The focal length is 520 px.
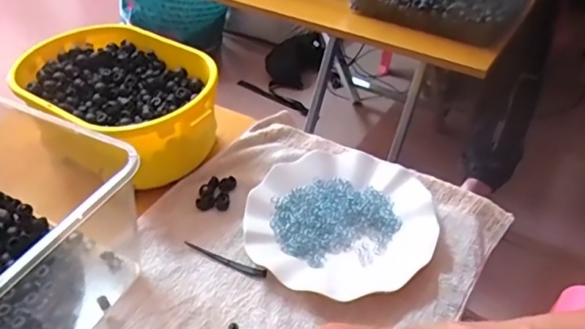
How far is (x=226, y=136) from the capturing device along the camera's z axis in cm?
65.4

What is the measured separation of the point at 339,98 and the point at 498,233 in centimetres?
110.4

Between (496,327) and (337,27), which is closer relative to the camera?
(496,327)

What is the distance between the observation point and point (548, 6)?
1586mm

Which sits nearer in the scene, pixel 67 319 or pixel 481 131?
pixel 67 319

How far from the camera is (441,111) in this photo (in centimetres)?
156.7

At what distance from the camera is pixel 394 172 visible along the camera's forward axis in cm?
57.4

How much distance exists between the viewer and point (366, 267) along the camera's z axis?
0.494 m

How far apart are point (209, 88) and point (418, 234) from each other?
0.258m

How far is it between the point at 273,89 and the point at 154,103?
1016 millimetres

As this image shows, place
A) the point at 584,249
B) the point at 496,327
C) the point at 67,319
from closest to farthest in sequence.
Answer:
the point at 496,327
the point at 67,319
the point at 584,249

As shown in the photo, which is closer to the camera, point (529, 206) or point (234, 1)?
point (234, 1)

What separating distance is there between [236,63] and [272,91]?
31.0cm

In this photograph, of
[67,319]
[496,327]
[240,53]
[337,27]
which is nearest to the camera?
[496,327]

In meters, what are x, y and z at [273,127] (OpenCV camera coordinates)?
(-0.023, -0.045, 0.641)

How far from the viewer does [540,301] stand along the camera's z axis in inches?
45.34

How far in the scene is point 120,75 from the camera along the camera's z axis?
614 mm

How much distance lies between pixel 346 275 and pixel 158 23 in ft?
4.235

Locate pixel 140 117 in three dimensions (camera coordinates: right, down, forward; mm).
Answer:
(-167, -52, 574)

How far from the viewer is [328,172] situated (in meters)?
0.563

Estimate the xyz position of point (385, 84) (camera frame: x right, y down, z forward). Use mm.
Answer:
(274, -237, 1542)

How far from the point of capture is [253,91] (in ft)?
5.283

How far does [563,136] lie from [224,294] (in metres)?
1.077
